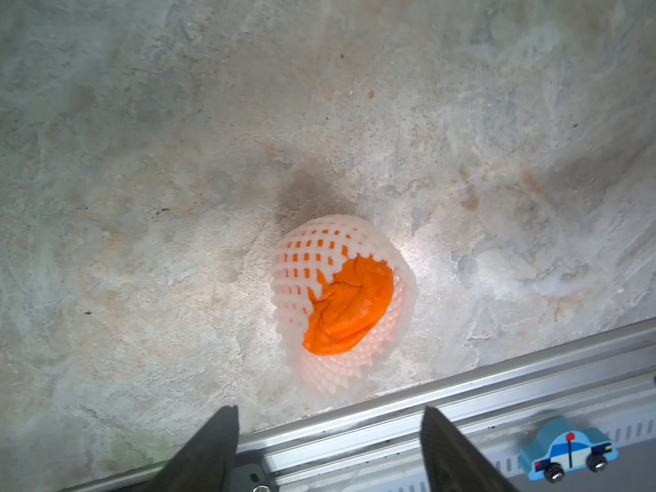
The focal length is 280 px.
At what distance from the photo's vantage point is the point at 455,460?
0.067 m

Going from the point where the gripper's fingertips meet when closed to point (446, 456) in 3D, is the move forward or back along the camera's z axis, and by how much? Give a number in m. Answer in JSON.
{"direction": "back", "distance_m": 0.021}

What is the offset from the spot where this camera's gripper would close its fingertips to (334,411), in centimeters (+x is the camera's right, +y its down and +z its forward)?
(0.4, 7.9, 13.8)

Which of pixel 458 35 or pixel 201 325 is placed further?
pixel 201 325

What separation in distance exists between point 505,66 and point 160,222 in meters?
0.227

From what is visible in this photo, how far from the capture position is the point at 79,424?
0.217m

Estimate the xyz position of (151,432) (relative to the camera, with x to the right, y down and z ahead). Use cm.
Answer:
(-14.6, 14.5, 22.4)

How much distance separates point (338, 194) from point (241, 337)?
0.121 m

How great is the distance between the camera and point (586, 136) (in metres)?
0.179

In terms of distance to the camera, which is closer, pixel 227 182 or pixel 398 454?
pixel 227 182

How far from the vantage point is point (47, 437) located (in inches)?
8.60

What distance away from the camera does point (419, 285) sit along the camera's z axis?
0.660ft

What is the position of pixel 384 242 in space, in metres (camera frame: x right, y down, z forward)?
(0.039, -0.002, 0.188)

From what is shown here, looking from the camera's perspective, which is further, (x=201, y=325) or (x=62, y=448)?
(x=62, y=448)

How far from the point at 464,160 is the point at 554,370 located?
0.647 ft

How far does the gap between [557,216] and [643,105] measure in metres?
0.077

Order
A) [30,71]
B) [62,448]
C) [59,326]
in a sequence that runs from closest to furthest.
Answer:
[30,71], [59,326], [62,448]

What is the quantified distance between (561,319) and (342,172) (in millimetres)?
212

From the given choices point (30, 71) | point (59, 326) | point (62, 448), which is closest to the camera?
point (30, 71)

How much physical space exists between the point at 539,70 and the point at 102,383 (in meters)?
0.358

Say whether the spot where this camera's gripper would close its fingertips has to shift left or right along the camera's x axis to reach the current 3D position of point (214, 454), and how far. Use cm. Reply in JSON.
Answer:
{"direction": "left", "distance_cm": 3.2}

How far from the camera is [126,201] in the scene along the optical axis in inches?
6.71

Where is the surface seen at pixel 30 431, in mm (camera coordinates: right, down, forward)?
(-237, 138, 215)

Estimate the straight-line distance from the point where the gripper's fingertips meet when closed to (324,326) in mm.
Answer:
49

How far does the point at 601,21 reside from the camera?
161 mm

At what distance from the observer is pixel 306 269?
147mm

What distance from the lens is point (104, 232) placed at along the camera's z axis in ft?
0.574
